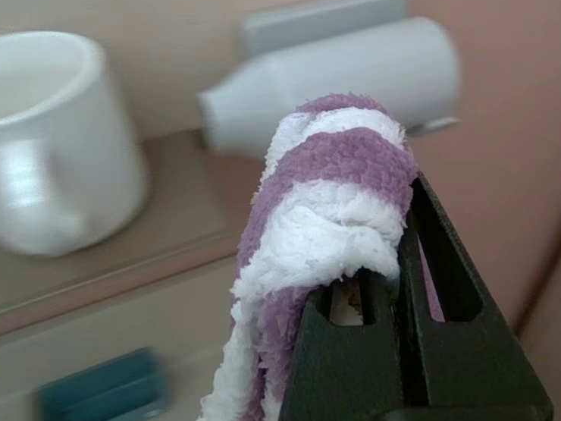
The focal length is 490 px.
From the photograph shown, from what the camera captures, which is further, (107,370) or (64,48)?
(107,370)

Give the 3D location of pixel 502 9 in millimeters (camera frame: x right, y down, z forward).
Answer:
(199, -181, 410)

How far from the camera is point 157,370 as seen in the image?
0.540 meters

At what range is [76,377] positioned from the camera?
51.7cm

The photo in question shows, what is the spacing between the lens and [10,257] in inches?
11.75

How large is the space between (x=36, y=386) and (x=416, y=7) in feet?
1.631

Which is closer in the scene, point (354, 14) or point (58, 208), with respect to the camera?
point (58, 208)

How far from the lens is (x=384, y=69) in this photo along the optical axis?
0.961 feet

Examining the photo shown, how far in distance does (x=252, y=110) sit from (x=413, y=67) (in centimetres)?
10.7

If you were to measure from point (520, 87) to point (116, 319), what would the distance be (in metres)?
0.475

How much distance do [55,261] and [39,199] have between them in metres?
0.079

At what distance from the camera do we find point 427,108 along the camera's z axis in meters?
0.315

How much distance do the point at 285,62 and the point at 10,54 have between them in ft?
0.466

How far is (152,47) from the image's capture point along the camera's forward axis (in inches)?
12.32

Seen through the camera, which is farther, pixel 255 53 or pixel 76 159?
pixel 255 53

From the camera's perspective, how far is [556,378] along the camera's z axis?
92.9 cm

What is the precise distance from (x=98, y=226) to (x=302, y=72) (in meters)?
0.140

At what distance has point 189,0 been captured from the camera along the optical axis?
0.300 m

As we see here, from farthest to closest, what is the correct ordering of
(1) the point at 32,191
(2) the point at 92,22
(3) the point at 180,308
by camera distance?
(3) the point at 180,308
(2) the point at 92,22
(1) the point at 32,191

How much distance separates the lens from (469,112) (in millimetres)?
491

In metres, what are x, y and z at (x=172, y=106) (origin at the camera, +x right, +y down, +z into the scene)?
(-0.072, -0.071, 0.343)

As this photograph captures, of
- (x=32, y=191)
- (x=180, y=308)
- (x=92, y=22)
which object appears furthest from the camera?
(x=180, y=308)

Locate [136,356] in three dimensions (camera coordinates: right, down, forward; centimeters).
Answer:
(-14.3, 14.8, 52.2)
